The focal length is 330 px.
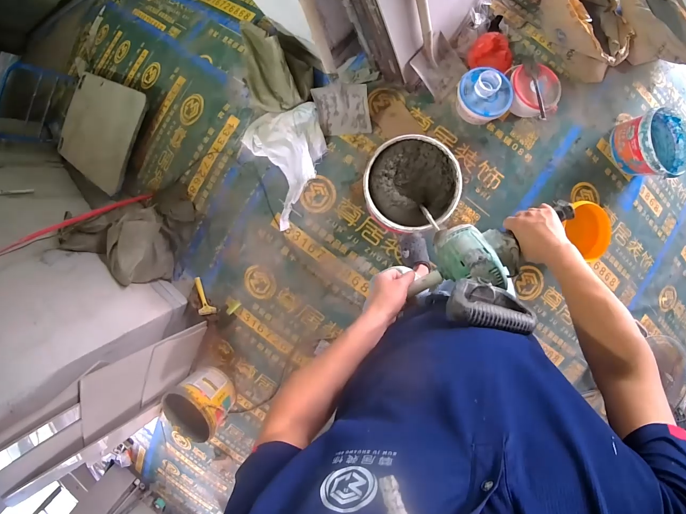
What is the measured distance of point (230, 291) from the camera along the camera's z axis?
1.58 m

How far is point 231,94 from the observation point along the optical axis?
137.3cm

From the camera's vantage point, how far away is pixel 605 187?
1129mm

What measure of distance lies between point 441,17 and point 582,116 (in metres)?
0.78

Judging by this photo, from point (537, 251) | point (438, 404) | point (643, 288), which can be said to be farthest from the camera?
point (643, 288)

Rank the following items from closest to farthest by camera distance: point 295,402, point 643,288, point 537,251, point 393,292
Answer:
point 295,402 < point 537,251 < point 393,292 < point 643,288

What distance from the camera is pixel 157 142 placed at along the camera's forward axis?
4.907ft

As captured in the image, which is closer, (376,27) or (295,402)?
(295,402)

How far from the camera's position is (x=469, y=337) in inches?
15.13

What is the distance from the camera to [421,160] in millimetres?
1015

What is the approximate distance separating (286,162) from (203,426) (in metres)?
1.23

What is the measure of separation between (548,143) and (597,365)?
3.866 feet

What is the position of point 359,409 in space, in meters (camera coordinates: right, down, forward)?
(0.011, 0.164, 0.325)

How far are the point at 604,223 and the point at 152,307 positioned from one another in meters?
2.00

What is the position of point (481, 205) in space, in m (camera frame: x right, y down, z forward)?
(0.565, -0.216, 1.257)

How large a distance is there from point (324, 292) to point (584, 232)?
1.16 metres

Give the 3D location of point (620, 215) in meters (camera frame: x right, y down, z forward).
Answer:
(1.303, -0.195, 1.133)

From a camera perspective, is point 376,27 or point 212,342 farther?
point 212,342

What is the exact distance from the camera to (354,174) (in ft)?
4.38

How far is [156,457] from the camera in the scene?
69.15 inches

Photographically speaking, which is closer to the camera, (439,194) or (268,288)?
(439,194)

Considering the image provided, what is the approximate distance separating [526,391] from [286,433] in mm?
300

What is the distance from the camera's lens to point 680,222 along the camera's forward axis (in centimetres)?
101.9
